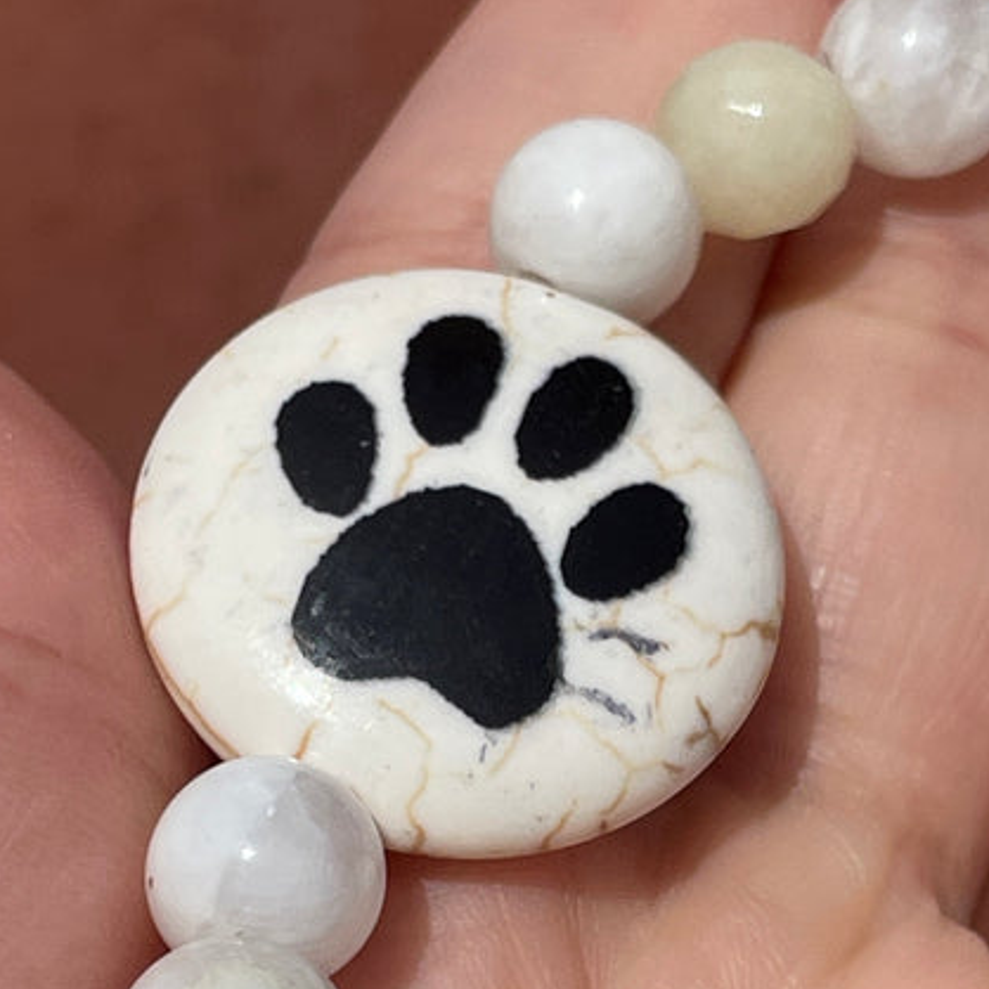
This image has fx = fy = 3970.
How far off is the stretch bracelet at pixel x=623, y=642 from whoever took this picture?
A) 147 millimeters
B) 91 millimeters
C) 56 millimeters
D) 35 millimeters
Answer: A
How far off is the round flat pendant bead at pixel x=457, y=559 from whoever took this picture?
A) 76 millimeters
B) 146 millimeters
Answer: B
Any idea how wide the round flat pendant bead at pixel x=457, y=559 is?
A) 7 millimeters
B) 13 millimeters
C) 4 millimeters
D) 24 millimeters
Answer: D
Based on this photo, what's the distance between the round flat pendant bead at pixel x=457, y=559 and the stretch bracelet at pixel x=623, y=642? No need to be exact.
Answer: 7 millimeters
